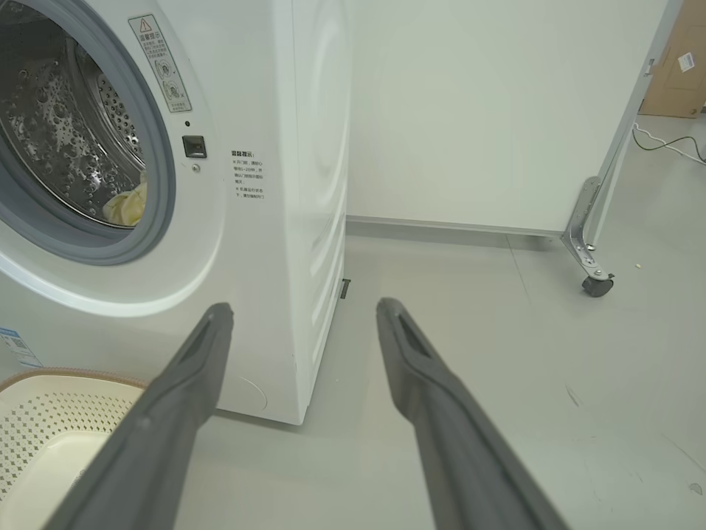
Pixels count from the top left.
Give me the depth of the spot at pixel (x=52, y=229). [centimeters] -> The spot at pixel (x=52, y=229) sits about 45.8 cm away.
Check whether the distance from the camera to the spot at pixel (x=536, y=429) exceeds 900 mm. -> No.
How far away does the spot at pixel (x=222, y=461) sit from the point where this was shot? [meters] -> Its depth is about 0.560 m.
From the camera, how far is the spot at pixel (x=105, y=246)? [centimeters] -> The depth is 45.0 cm.
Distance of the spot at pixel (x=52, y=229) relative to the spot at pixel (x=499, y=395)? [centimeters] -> Straight line: 77.5 cm.
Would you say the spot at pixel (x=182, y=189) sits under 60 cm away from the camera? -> Yes.
